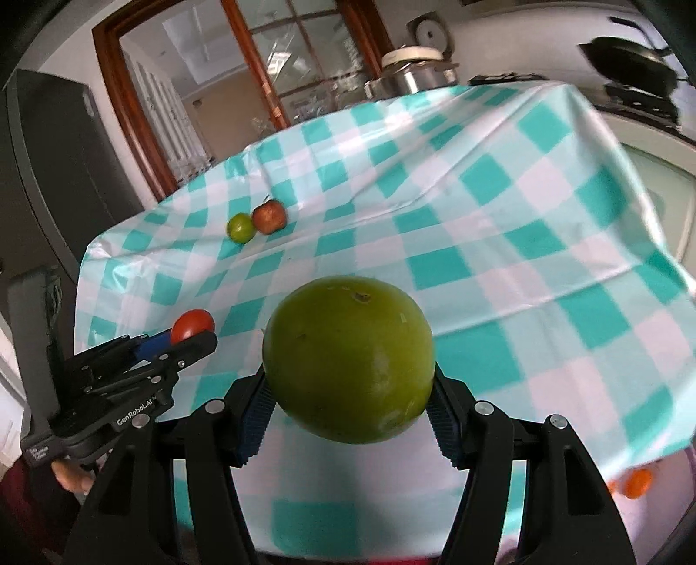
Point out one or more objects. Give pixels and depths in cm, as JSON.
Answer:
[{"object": "large green fruit", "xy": [348, 358], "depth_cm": 7.4}]

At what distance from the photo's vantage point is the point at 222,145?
316.5 centimetres

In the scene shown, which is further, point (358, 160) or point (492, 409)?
point (358, 160)

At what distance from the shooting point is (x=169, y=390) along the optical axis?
0.12 meters

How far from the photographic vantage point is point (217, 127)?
3.15 meters

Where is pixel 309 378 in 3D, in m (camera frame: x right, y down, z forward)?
(-0.012, 0.027, 0.076)

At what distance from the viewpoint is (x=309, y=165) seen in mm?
504

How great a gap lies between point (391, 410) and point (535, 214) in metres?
0.29

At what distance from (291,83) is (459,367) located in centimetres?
279.5

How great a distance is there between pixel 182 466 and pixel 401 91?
122.7 cm

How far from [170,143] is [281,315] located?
7.564ft

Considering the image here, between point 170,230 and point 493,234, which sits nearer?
point 493,234

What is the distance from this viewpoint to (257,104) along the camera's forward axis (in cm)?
318.6

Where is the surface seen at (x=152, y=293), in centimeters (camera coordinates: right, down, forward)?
(-36.1, 0.9, 39.5)

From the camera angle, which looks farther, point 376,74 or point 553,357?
point 376,74

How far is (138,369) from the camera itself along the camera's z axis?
0.12 m

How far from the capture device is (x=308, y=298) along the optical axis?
8.9 cm

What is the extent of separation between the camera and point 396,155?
0.44 metres
